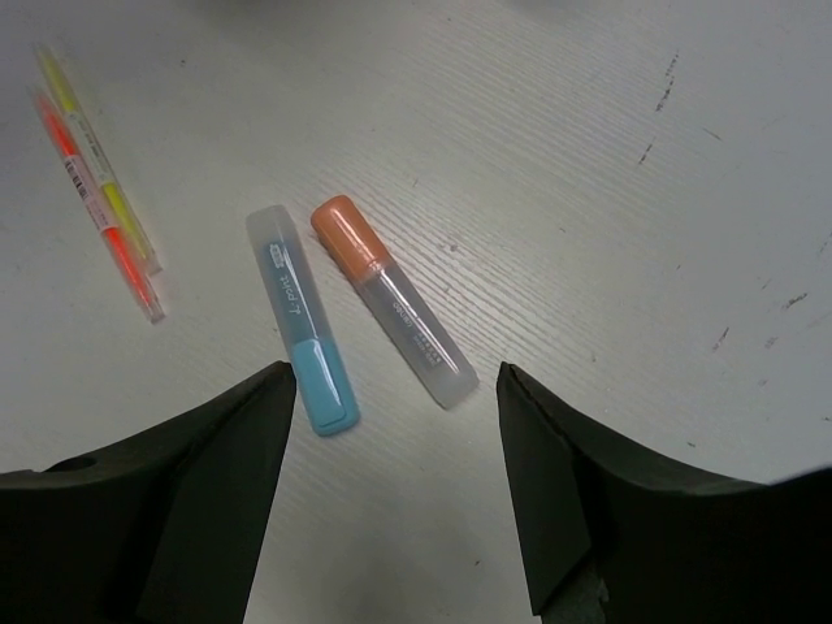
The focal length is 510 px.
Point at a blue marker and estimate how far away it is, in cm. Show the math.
Position in the image: (328, 395)
Edge pixels: (265, 208), (339, 430)
Span in pixels = √((339 - 265)² + (430 - 208)²) = 234 px
Physical span ≈ 11.8 cm
Distance from the camera = focal length · physical span / span in pixels = 510 · 11.8 / 234 = 25.7 cm
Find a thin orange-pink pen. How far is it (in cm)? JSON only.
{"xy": [102, 215], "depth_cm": 27.2}
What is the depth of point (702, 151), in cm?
27.0
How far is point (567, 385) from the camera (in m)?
0.253
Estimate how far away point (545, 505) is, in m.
0.099
